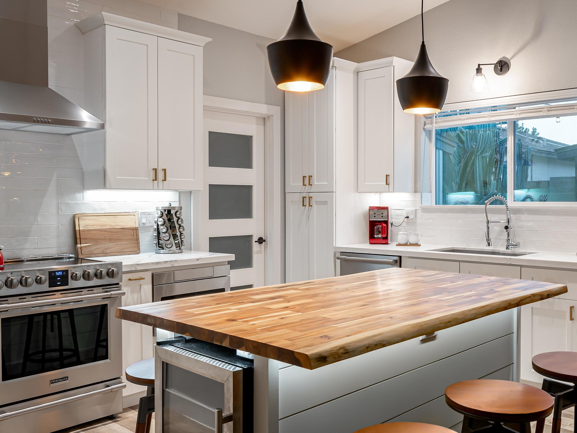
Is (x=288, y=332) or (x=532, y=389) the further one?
(x=532, y=389)

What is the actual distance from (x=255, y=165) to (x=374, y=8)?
5.97ft

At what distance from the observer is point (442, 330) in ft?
7.32

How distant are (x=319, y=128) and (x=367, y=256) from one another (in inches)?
50.8

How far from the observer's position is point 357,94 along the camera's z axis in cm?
528

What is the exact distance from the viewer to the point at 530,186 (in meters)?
4.58

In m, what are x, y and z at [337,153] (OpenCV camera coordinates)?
(0.45, -0.57, 5.11)

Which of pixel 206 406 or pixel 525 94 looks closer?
pixel 206 406

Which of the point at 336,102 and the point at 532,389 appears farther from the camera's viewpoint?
the point at 336,102

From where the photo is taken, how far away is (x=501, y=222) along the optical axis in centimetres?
469

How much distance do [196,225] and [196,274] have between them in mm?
804

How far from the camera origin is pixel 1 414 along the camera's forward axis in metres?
3.24

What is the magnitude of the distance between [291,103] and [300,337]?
415 centimetres

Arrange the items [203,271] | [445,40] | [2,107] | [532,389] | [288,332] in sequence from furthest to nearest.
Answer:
[445,40] > [203,271] > [2,107] > [532,389] > [288,332]

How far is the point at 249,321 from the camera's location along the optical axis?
187 cm

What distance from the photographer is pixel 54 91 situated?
4.02 metres

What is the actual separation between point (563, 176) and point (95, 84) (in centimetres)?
364

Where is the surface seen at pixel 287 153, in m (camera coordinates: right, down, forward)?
(0.00, -0.62, 5.53)

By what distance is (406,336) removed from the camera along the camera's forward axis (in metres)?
1.73

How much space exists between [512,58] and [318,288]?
314 centimetres

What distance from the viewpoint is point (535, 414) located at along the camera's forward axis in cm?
182

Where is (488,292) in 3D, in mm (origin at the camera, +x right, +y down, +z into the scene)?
(873, 333, 2378)

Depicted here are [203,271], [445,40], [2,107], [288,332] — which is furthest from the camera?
[445,40]
